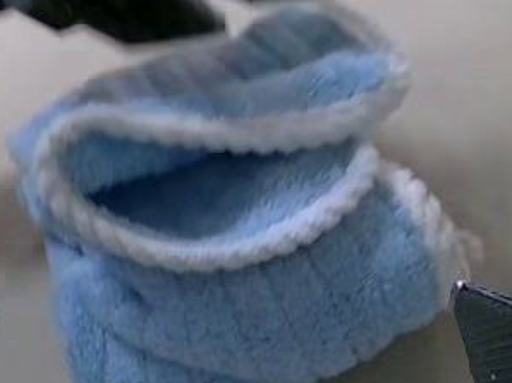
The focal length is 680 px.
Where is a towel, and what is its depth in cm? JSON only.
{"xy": [241, 253], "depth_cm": 18.4}
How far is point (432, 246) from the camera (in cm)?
18.3
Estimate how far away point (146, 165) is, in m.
0.215
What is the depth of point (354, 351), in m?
0.186
